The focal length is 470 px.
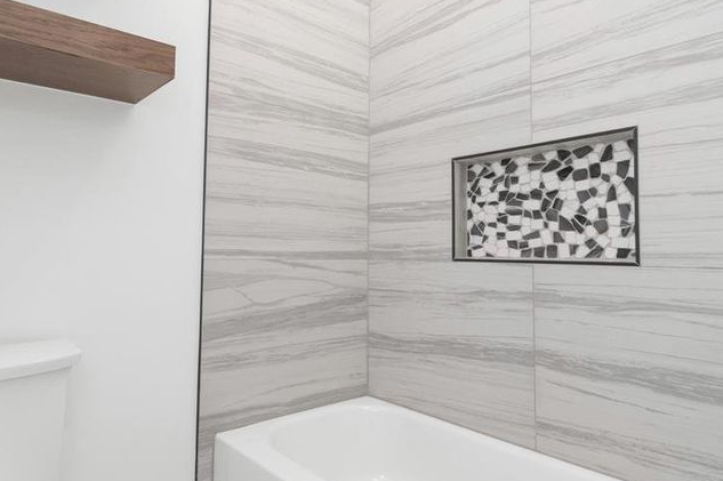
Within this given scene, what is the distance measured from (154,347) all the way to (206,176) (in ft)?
2.04

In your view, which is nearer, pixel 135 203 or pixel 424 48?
pixel 135 203

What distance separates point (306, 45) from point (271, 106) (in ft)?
1.12

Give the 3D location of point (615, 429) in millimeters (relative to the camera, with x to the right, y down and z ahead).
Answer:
(747, 565, 1435)

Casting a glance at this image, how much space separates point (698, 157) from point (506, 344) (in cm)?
77

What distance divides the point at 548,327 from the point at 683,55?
84cm

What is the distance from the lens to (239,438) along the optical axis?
1575 millimetres

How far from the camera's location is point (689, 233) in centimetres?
134

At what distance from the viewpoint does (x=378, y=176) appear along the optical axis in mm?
2168

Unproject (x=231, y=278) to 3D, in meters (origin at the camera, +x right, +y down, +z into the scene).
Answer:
(-0.49, 0.14, 1.70)

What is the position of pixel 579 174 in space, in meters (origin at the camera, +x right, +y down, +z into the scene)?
(0.69, -0.21, 1.60)

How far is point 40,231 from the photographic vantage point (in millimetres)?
1280

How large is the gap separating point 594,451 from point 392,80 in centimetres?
161

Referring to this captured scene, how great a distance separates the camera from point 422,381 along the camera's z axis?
6.35 ft

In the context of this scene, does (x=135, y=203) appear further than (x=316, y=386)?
No

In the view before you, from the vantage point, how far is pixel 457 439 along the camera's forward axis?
1737 mm

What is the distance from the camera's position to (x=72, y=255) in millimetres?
1337

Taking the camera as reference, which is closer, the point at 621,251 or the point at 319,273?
the point at 621,251

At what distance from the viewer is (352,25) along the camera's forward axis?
218cm

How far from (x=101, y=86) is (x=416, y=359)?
151cm

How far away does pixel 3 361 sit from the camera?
105 cm
